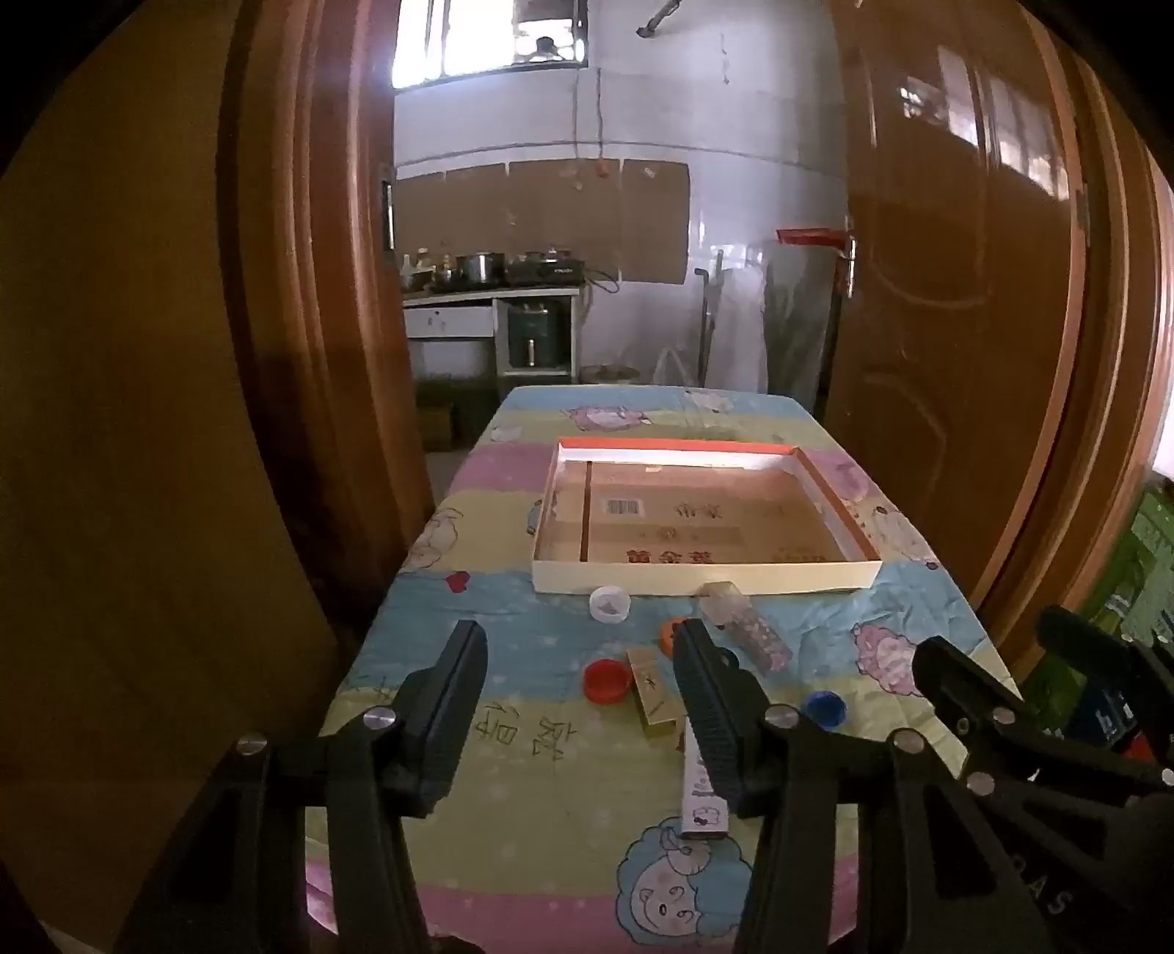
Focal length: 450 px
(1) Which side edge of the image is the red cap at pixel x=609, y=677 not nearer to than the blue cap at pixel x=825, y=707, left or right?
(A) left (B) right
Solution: B
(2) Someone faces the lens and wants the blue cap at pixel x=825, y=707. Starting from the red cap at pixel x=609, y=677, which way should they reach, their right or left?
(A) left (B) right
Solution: A
